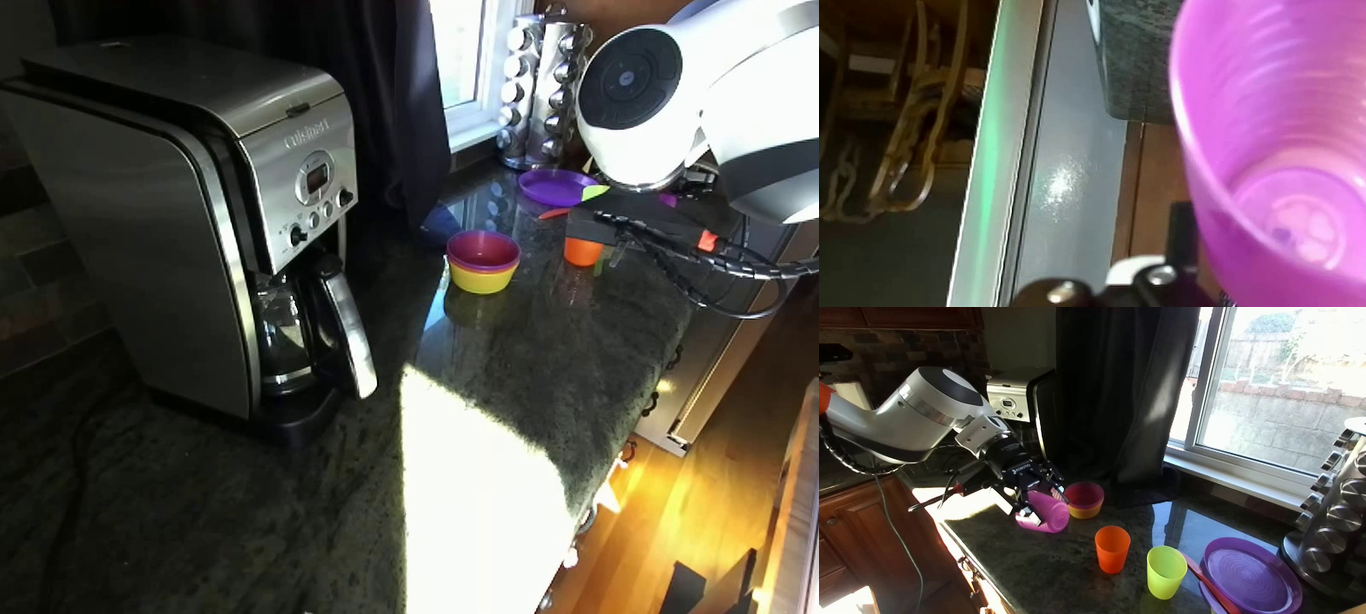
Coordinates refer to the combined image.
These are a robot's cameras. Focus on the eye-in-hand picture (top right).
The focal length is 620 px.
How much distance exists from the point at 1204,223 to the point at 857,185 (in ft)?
9.421

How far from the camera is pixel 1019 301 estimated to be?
116mm

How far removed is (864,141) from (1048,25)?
2217mm

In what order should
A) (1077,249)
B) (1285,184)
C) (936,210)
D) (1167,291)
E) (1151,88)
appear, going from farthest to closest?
(936,210) → (1077,249) → (1151,88) → (1285,184) → (1167,291)

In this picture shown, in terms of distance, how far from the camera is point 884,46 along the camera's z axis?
2.991 m

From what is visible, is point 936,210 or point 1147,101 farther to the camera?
point 936,210

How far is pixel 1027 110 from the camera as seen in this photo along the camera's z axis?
0.823 metres

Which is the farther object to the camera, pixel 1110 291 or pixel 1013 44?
pixel 1013 44

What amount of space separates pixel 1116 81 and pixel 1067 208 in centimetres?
22.5

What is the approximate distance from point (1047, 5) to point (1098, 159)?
0.210 metres

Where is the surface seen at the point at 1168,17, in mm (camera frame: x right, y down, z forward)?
(57, -102, 465)

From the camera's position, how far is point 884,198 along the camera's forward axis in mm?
2562

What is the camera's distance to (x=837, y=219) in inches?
108.75

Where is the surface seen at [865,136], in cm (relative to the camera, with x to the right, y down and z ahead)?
(-93.9, -6.7, 285.4)

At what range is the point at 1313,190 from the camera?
0.189 m

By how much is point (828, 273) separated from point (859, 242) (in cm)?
17.2

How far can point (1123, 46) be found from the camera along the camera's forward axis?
1.768ft

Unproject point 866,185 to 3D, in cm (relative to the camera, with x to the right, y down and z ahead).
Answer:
(-92.7, 14.0, 281.9)

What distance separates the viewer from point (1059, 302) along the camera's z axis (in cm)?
11.3

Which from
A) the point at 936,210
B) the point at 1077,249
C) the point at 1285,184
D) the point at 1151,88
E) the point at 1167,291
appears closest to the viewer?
the point at 1167,291

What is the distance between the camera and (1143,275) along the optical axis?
0.122m

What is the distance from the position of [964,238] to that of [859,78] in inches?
91.07

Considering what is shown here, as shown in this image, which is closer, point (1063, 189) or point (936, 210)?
point (1063, 189)
